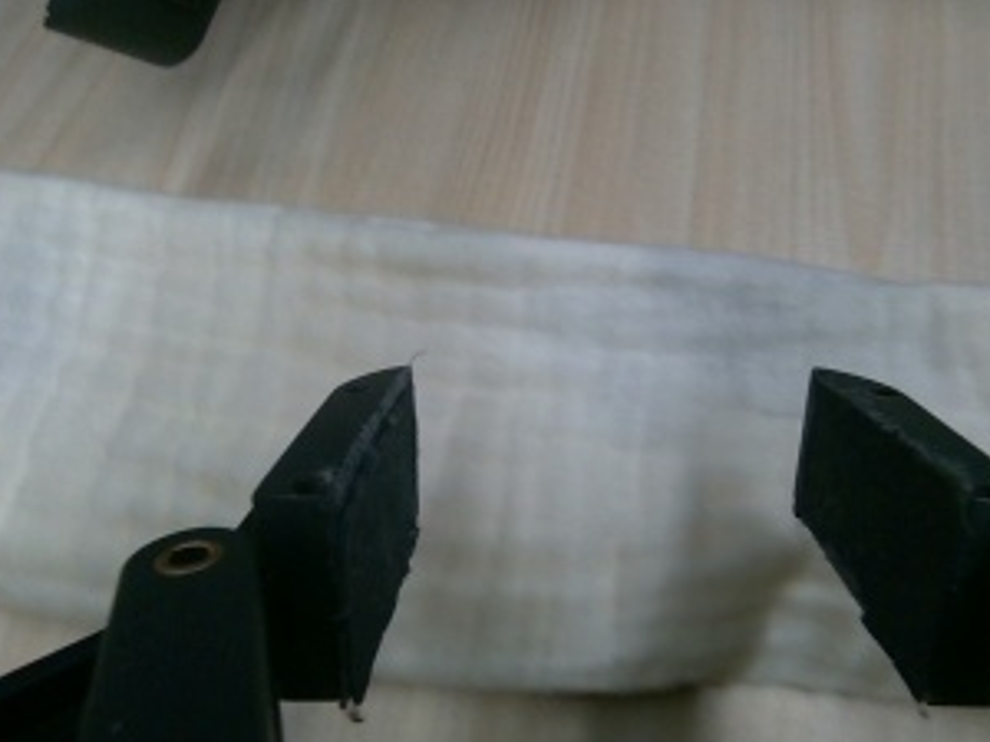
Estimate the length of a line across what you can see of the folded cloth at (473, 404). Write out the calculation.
Actual size ≈ 8.9 cm
Edges: (439, 681), (494, 236)
Size in pixels = √((494 - 439)² + (681 - 236)²) = 448 px
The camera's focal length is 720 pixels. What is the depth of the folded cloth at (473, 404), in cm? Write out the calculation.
Depth = focal length · actual size / size in pixels = 720 · 8.9 / 448 = 14.3 cm
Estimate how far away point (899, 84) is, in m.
0.182
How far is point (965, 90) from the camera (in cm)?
18.1
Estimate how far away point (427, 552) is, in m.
0.128
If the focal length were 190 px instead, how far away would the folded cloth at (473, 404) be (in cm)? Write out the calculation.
Depth = focal length · actual size / size in pixels = 190 · 8.9 / 448 = 3.8 cm
